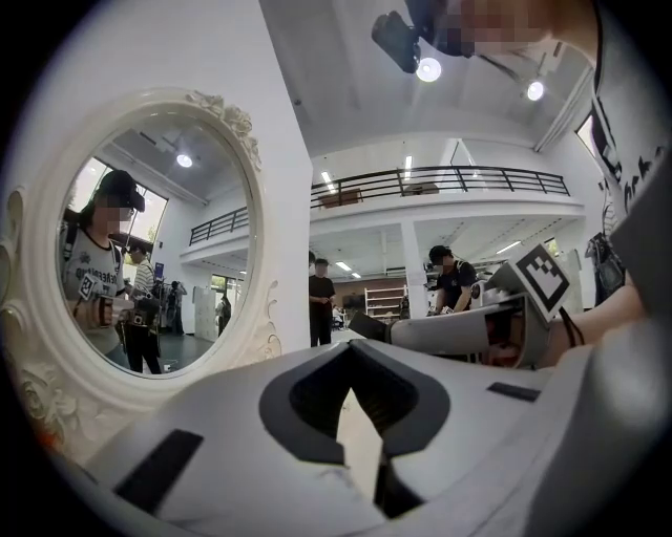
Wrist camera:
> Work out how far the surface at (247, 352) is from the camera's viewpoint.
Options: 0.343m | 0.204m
0.343m
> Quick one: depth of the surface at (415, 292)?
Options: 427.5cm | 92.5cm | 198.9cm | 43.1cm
198.9cm
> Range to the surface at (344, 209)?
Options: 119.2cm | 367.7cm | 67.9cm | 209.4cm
209.4cm
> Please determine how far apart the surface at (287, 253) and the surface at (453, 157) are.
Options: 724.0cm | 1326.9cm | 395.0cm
395.0cm
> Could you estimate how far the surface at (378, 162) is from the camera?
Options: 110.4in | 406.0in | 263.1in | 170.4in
110.4in
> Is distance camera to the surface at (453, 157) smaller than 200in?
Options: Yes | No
Yes
